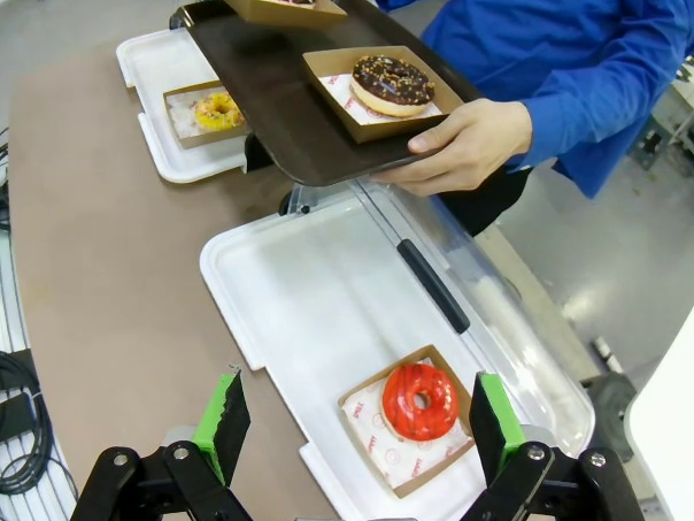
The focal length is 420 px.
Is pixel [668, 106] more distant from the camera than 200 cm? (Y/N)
Y
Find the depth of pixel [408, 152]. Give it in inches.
15.5 in
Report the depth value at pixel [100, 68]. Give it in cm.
68.9 cm
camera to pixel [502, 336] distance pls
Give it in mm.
341 mm
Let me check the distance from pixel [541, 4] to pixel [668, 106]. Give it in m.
4.556 m
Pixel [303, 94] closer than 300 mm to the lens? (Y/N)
N
